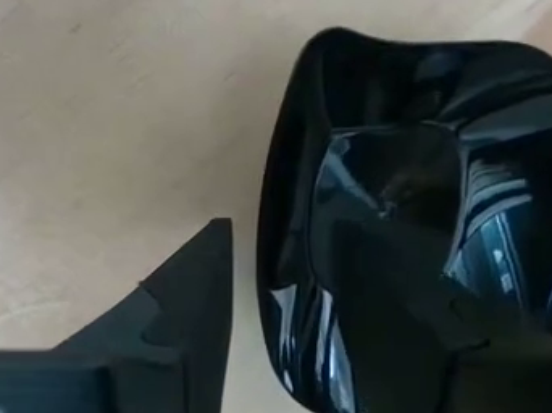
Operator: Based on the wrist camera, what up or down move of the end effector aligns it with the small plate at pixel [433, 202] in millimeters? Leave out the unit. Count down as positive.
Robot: -7
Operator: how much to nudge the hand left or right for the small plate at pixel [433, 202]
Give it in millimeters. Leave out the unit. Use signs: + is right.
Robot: 31
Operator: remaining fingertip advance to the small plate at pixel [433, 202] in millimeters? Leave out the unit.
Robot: 6
